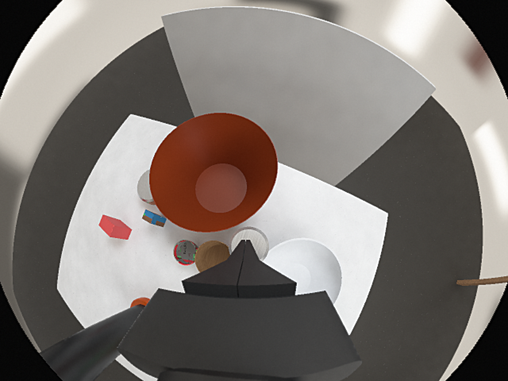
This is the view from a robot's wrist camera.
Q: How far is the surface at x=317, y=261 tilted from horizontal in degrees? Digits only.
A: 34
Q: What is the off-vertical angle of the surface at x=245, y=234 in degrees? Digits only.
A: 89
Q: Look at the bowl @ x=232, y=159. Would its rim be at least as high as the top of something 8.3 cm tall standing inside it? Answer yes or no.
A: Yes
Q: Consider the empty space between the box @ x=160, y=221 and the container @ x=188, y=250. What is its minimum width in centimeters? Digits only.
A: 5.9
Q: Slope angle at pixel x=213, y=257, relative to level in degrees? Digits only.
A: 0
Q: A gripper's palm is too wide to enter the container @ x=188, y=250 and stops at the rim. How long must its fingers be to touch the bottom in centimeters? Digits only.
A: 2.4
